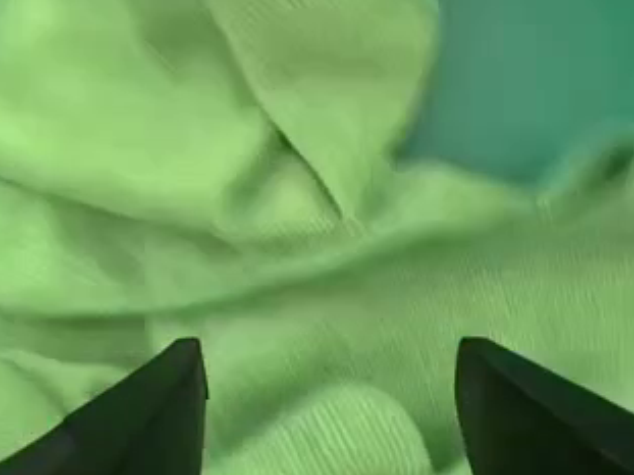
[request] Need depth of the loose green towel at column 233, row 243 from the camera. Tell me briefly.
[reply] Looks like 0.186 metres.
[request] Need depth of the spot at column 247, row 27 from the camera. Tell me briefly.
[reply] Looks like 0.171 metres.
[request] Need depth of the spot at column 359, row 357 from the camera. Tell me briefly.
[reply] Looks like 0.193 metres.
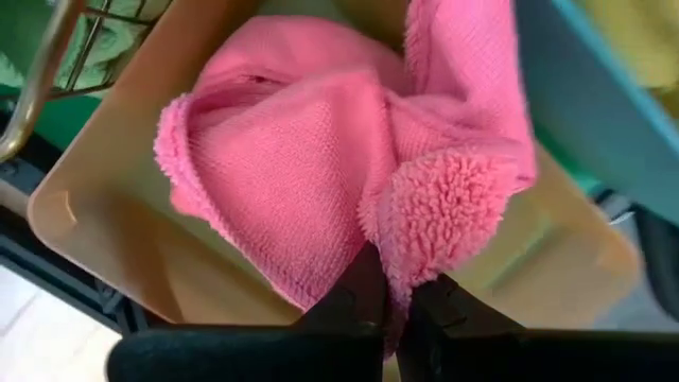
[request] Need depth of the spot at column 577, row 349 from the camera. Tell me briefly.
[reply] Looks like 0.034 metres.
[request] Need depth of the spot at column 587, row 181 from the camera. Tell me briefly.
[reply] Looks like 0.225 metres.
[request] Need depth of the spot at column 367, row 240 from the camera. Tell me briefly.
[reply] Looks like 0.100 metres.
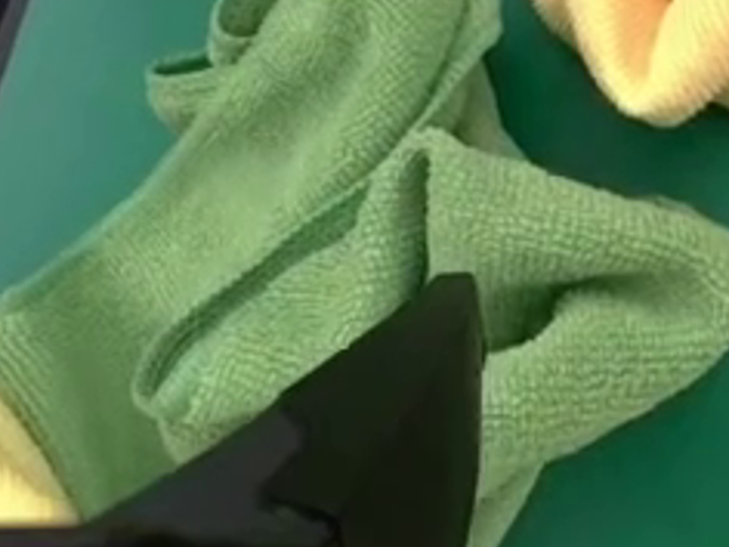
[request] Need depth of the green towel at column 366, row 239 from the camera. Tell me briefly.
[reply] Looks like 0.194 metres.
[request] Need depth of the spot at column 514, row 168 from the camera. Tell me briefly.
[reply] Looks like 0.186 metres.
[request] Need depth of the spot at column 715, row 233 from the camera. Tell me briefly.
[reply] Looks like 0.182 metres.
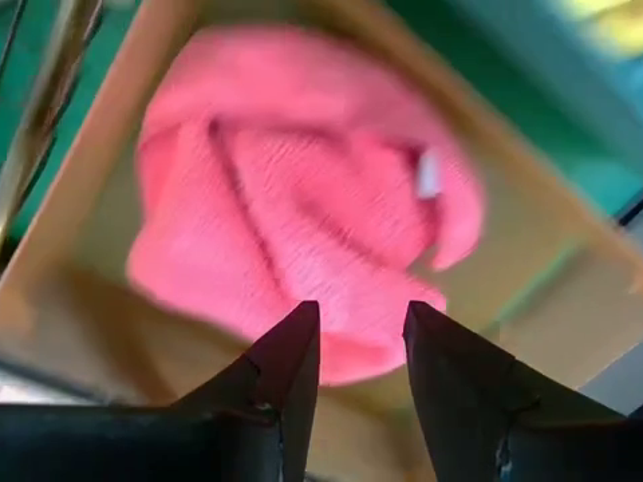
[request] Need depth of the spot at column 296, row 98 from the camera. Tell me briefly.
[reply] Looks like 0.162 metres.
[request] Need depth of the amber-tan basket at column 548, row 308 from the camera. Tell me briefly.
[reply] Looks like 0.270 metres.
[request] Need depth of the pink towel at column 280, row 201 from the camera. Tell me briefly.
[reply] Looks like 0.166 metres.
